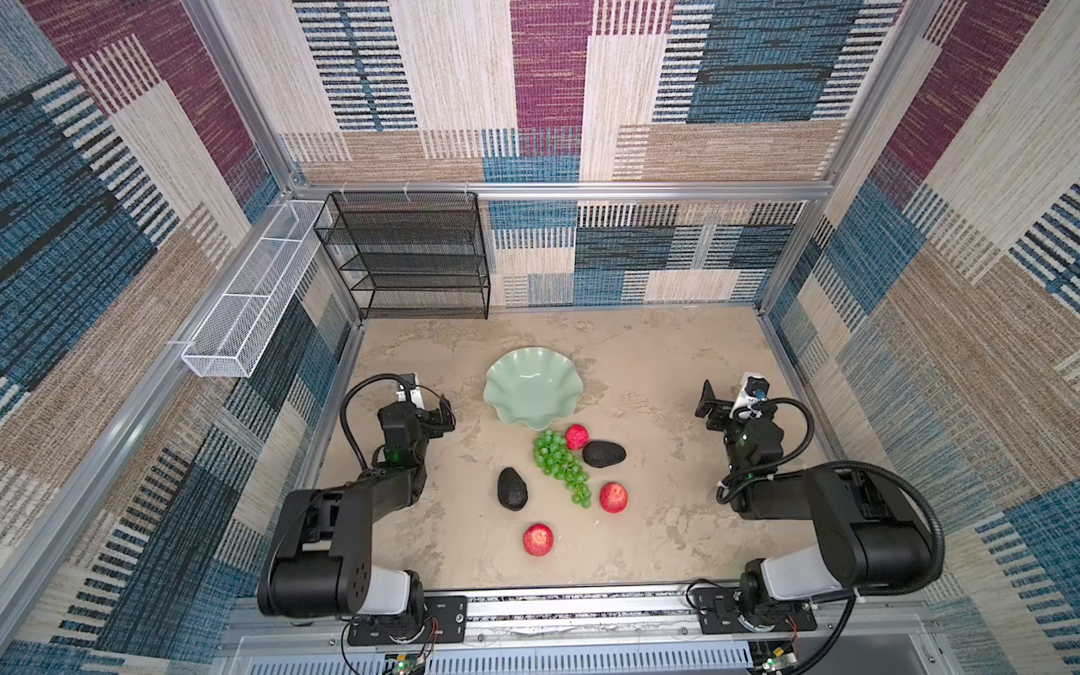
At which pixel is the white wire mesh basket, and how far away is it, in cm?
(229, 343), 71.2 cm
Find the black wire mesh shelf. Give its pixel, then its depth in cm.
(400, 254), 112.6 cm
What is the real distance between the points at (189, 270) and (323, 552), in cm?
54.0
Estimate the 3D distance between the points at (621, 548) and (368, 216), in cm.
93.6
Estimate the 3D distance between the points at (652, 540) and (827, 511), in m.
0.42
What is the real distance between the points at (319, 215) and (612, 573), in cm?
92.5
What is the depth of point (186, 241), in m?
0.68
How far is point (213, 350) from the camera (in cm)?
69.4
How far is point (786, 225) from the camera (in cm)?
107.1
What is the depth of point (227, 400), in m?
0.77
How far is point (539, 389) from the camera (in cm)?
105.8
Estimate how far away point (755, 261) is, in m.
1.17
